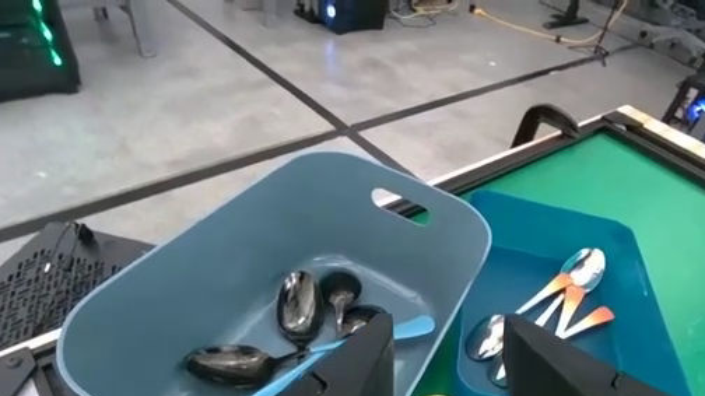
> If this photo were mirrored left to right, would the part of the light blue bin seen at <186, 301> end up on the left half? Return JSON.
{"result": "no"}
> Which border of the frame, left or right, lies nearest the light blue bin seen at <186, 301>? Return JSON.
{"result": "left"}
